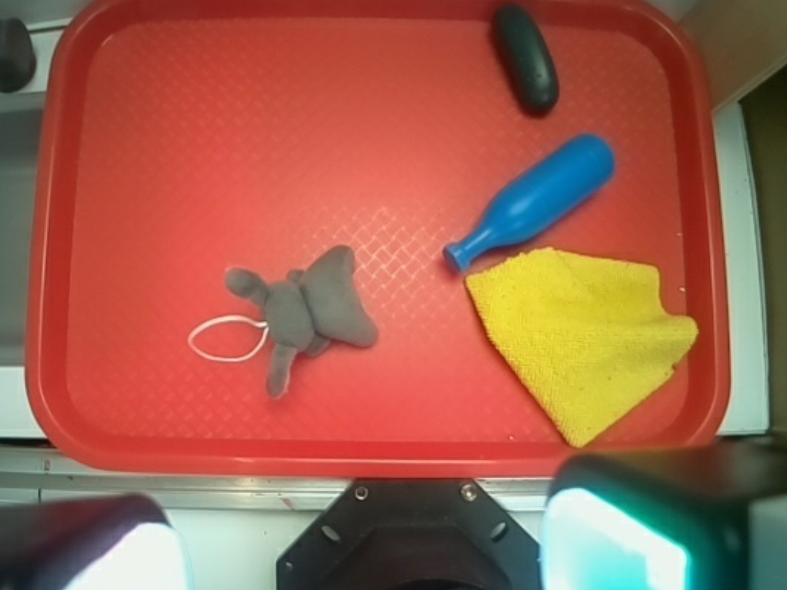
Suppose the frame gets spun around a half turn. Would the grey soft toy then be to the left or right of the blue bottle at 567,176? Answer: Right
Tap the grey soft toy on its right side, camera view. Does the grey soft toy end up closer or farther, relative to the blue bottle at 567,176? Answer: Farther
